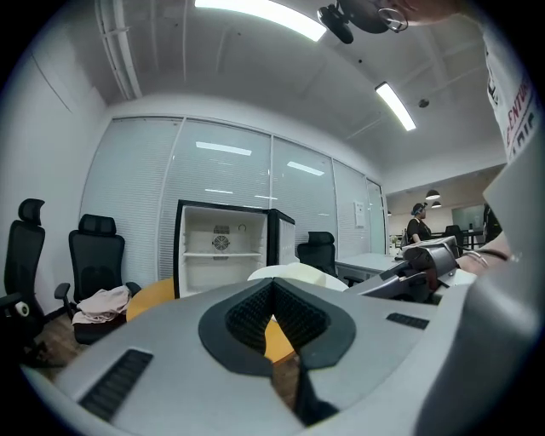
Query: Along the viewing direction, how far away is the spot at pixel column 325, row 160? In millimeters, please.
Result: About 1767 mm.
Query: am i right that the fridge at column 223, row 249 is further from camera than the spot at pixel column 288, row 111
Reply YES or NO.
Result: NO.
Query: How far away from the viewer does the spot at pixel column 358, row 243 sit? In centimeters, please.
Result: About 183.1 cm.
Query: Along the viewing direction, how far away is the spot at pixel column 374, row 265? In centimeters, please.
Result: About 112.1 cm.
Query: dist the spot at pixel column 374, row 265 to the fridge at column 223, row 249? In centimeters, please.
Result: About 147.5 cm.
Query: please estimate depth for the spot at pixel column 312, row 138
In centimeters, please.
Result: About 173.7 cm.
